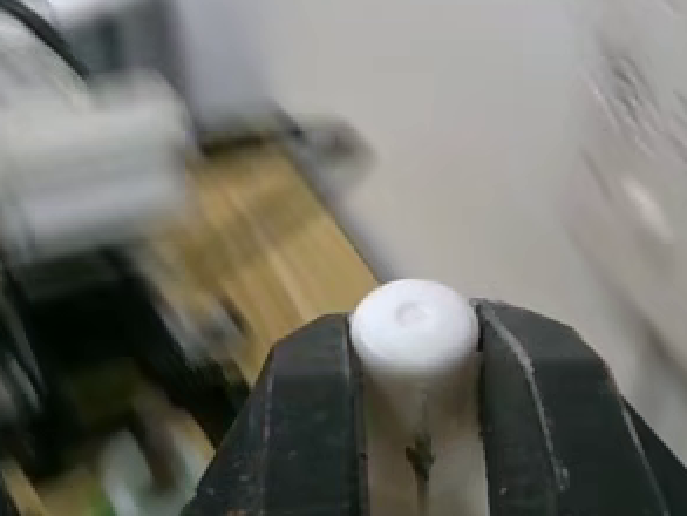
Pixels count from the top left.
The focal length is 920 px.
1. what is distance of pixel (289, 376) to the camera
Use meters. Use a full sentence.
The estimated depth of pixel (289, 376) from the camera is 0.082 metres.
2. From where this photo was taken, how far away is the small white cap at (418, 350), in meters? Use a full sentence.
In this image, the depth of the small white cap at (418, 350) is roughly 0.093 metres.
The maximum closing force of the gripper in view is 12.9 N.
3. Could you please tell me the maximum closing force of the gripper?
The gripper's maximum closing force is 12.9 N.
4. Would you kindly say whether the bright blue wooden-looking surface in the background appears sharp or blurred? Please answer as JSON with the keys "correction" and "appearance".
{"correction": "The wooden-looking surface is light brown, not bright blue.", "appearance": "blurred"}
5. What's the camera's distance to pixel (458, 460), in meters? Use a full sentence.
Relative to the camera, pixel (458, 460) sits at a depth of 0.102 metres.
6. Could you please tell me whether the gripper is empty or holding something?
Holding something
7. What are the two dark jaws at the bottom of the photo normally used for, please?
Gripping and picking up objects
